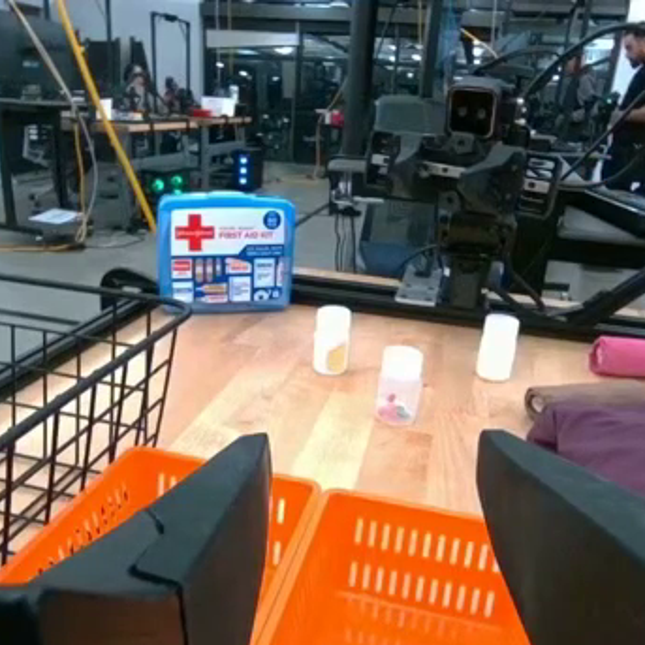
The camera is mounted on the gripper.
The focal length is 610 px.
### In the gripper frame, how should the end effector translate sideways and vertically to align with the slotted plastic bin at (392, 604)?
Right 2.7 cm, down 18.0 cm.

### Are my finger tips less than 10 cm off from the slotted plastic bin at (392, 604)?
No.

